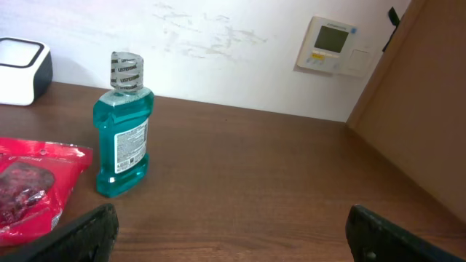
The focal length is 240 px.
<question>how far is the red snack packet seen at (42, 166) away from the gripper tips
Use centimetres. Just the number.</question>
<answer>27.6</answer>
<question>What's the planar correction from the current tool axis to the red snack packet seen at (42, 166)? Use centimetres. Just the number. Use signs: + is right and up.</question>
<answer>(-21.6, -7.7)</answer>
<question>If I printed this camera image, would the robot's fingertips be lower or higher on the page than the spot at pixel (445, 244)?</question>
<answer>higher</answer>
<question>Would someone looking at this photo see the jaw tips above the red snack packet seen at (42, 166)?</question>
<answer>no</answer>
